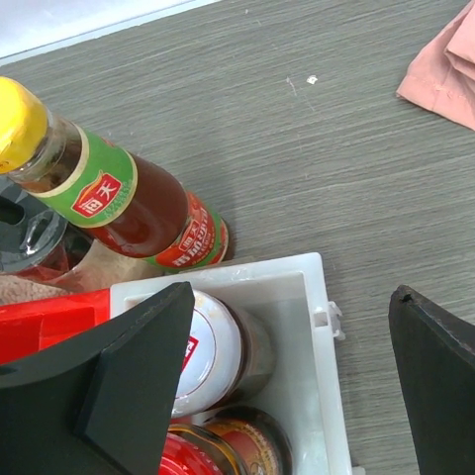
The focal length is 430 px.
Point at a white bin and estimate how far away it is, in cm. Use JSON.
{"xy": [275, 287], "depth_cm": 23.5}
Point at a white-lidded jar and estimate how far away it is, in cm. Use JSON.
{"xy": [229, 356], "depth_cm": 19.9}
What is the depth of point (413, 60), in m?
0.302
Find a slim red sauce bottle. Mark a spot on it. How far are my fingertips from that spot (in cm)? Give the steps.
Where the fingertips would meet: at (287, 294), depth ~ 14.9 cm
Slim red sauce bottle: at (107, 188), depth ~ 18.4 cm
Ahead = object depth - fingertip depth = 18.4 - 14.9 = 3.5 cm
Right of the fingertips ~ -7.8 cm
Down from the fingertips ~ -4.1 cm
Total distance = sqrt(ahead**2 + right**2 + down**2) = sqrt(3.5**2 + (-7.8)**2 + (-4.1)**2) = 9.5 cm
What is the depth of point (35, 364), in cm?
7.9
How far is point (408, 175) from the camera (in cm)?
30.5
